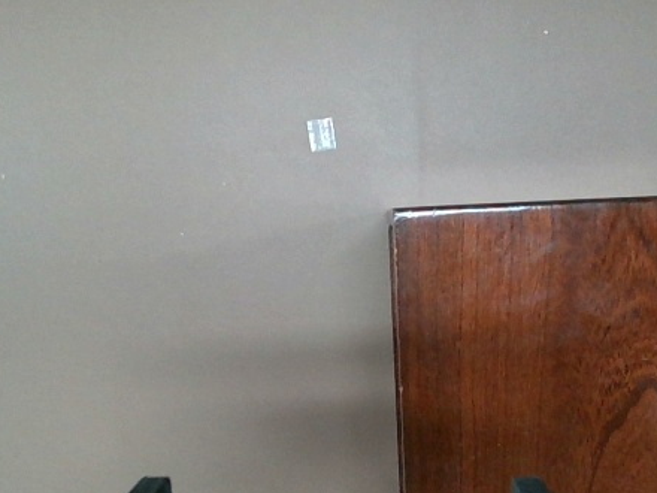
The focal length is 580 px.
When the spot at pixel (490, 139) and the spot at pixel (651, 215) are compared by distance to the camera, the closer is the spot at pixel (651, 215).
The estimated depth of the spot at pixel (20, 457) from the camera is 599mm.
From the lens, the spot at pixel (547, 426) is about 351mm away.
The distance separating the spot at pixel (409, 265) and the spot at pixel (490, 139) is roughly 250mm.
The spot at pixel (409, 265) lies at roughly 352mm from the camera.
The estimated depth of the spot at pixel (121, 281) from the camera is 582mm.
